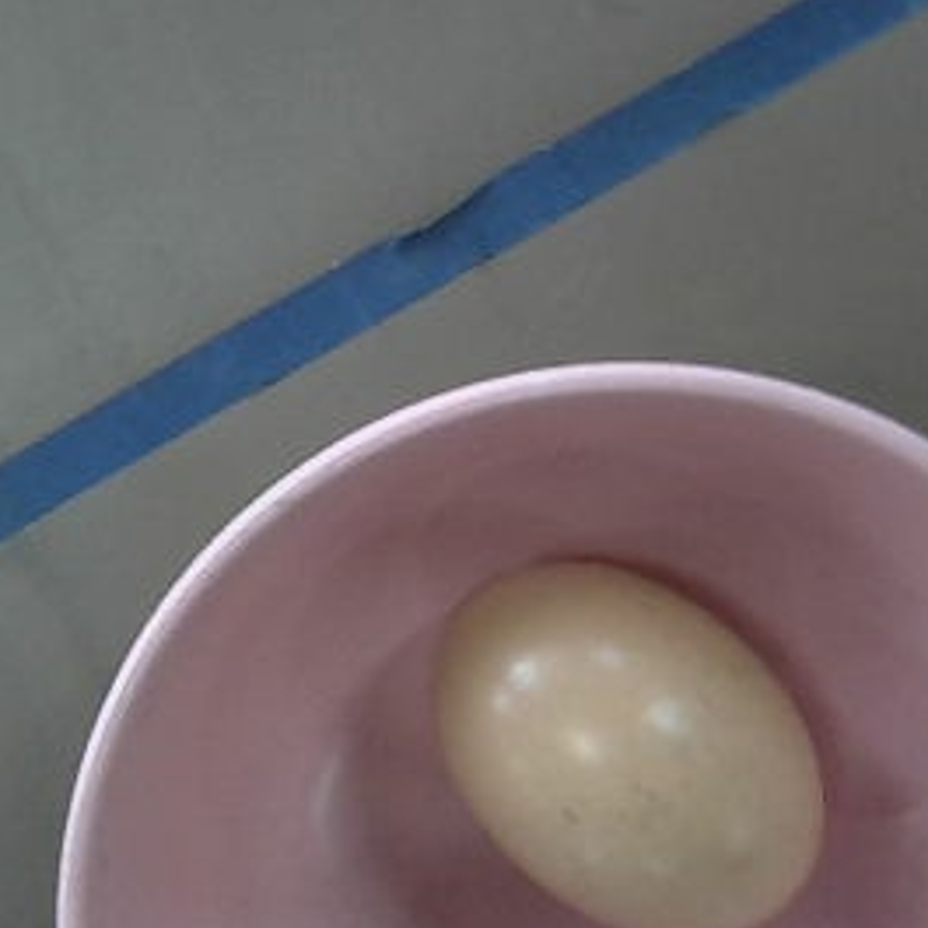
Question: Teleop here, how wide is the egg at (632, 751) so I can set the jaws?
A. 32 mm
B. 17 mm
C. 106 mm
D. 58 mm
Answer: D.

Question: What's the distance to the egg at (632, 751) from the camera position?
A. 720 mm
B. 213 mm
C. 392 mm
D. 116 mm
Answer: B.

